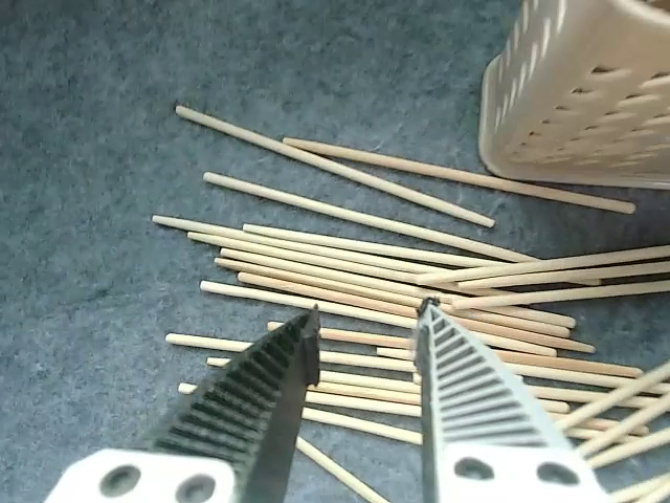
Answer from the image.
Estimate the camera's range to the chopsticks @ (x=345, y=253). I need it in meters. 0.259 meters
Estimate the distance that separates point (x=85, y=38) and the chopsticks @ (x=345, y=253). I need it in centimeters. 21.4 centimeters
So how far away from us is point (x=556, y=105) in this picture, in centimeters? 16.5 centimeters
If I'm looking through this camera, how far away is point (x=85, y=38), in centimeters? 29.7 centimeters
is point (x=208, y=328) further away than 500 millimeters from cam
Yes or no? no
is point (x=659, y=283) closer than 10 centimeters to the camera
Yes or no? no
